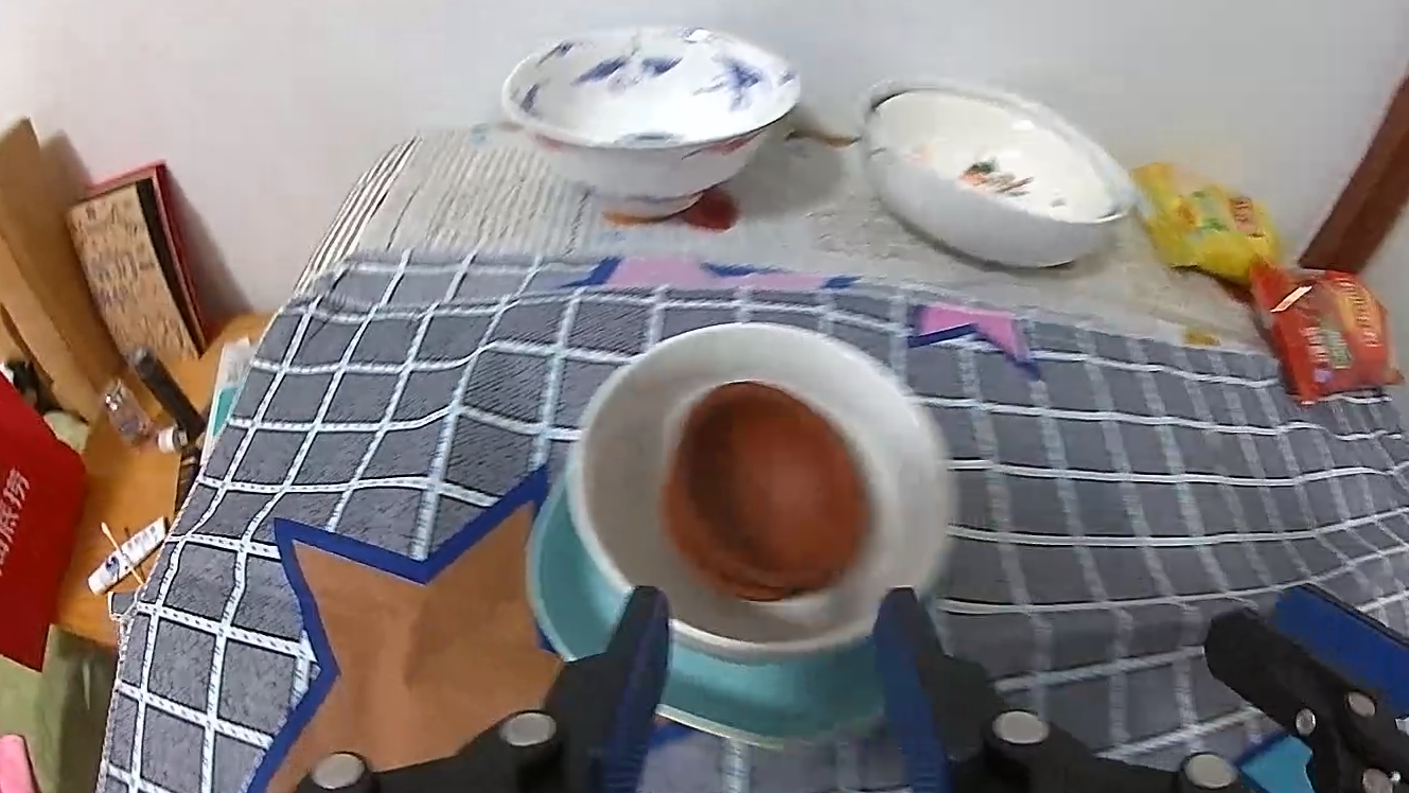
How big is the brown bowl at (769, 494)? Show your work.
True span ≈ 7.2 cm
Opposite edges: (747, 599), (791, 394)
Span in pixels = √((791 - 747)² + (599 - 394)²) = 210 px
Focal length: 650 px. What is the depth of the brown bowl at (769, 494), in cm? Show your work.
Depth = focal length · true span / span in pixels = 650 · 7.2 / 210 = 22.3 cm
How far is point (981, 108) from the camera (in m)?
0.449
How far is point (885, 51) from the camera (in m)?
0.432
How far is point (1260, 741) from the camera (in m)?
0.231
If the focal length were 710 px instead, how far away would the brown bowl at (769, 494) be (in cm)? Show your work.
Depth = focal length · true span / span in pixels = 710 · 7.2 / 210 = 24.3 cm
